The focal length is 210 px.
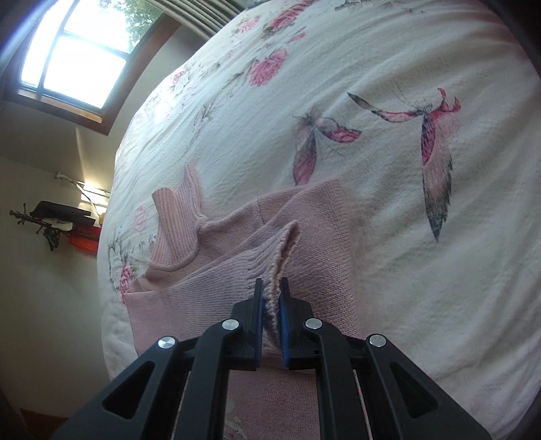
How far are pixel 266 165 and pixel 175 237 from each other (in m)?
0.203

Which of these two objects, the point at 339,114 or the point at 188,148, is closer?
the point at 339,114

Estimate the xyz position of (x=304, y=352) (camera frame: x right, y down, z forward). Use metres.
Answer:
(0.013, 0.049, 0.072)

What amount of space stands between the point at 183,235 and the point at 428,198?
0.327 m

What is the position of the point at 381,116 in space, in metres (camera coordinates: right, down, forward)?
(0.095, -0.097, 0.139)

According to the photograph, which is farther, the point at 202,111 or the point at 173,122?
the point at 173,122

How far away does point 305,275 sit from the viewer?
0.163 m

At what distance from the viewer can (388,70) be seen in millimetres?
128

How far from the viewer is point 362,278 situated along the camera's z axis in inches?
5.79

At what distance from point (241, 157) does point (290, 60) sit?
157 millimetres

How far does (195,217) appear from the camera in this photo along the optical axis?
0.928 feet

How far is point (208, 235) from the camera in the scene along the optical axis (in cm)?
26.1

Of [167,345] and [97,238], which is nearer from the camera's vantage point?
[167,345]

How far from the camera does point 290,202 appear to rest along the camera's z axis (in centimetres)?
19.0

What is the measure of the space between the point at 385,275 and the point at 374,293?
0.016 meters

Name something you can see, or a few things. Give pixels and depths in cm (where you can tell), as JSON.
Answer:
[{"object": "white floral cover", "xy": [372, 84], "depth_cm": 14.0}, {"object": "ribbed sleeve cuff", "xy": [274, 250]}]

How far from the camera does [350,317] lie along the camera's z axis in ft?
0.451

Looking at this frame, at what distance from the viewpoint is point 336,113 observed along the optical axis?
16.5cm
